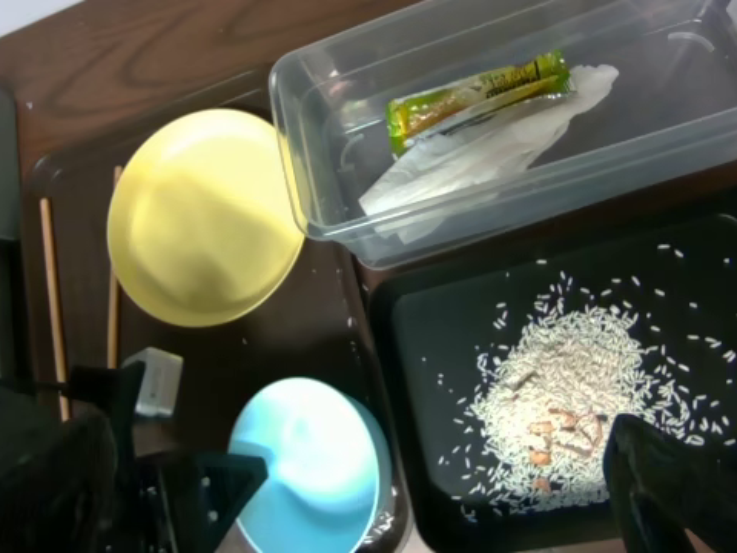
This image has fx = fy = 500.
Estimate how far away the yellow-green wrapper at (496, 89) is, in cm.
34.8
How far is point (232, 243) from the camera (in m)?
0.422
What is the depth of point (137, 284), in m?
0.429
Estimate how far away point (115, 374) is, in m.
0.307
